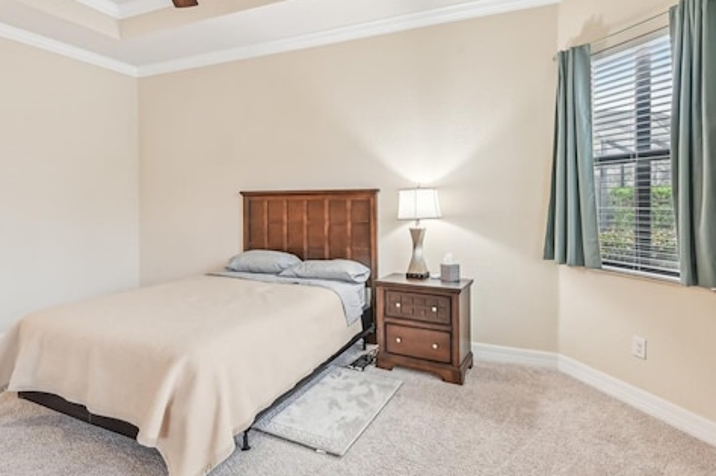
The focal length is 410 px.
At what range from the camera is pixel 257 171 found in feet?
13.8

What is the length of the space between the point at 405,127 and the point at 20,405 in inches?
129

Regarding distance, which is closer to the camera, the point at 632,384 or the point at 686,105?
the point at 686,105

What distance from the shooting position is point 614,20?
8.33ft

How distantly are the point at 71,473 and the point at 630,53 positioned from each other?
3823mm

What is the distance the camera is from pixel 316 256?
3889 millimetres

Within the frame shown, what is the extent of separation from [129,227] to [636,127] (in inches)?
197

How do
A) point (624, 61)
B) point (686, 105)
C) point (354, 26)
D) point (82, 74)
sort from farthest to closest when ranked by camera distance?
1. point (82, 74)
2. point (354, 26)
3. point (624, 61)
4. point (686, 105)

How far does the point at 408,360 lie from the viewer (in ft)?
10.1

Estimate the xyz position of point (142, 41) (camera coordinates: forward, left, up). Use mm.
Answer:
(3918, 2075, 1903)

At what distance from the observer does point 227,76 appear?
428cm

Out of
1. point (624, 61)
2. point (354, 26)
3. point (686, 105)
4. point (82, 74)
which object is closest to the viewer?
point (686, 105)

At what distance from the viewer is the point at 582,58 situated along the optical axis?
8.74ft

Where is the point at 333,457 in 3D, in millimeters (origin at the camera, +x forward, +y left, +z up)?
(2150, 120, -1074)

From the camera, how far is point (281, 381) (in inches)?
91.7

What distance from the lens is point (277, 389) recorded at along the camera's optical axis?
229 cm

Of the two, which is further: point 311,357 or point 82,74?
point 82,74

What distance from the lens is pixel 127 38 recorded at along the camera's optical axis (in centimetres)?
387

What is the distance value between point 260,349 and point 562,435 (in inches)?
65.9

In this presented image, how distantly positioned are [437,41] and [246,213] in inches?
96.6

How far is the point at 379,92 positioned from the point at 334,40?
2.28ft

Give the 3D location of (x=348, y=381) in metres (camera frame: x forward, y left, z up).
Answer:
(2.96, 0.06, -0.98)
